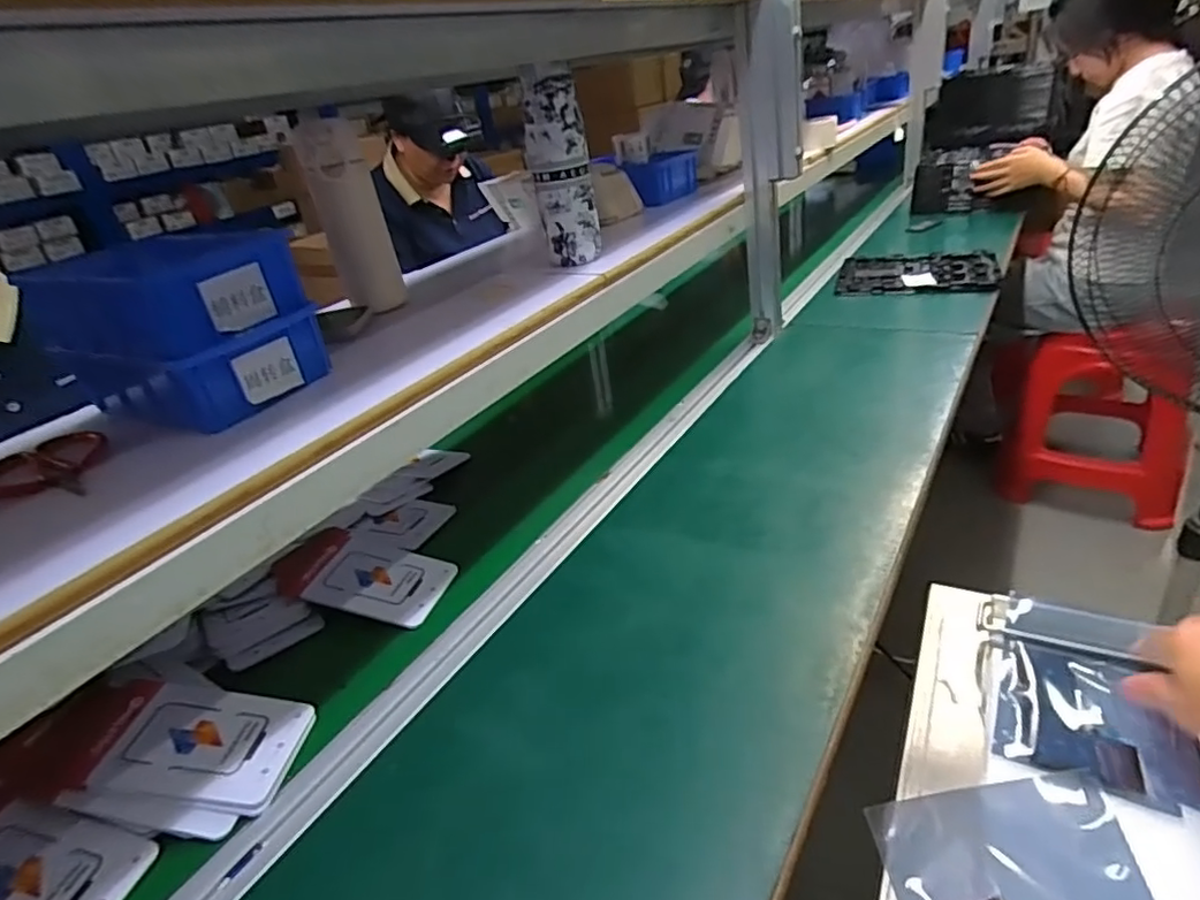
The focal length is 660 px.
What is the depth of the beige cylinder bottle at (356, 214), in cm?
68.5
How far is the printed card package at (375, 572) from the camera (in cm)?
66.7
